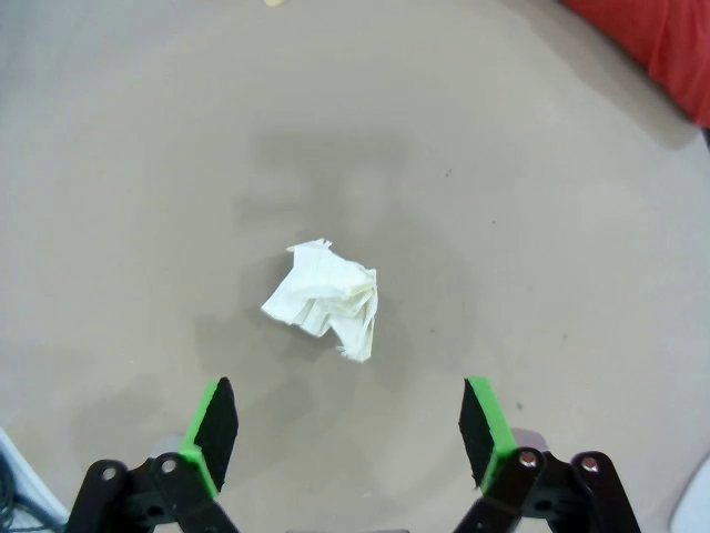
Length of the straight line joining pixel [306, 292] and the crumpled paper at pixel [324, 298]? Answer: 0.3 inches.
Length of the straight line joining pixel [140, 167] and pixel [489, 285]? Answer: 8.2 inches.
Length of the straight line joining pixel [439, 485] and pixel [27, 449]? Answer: 12.2 inches.
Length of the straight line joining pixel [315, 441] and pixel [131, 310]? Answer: 5.2 inches.
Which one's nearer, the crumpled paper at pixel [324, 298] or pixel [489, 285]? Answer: The crumpled paper at pixel [324, 298].
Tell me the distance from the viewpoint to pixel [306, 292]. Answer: 7.5 inches.
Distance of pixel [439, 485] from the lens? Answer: 9.5 inches.
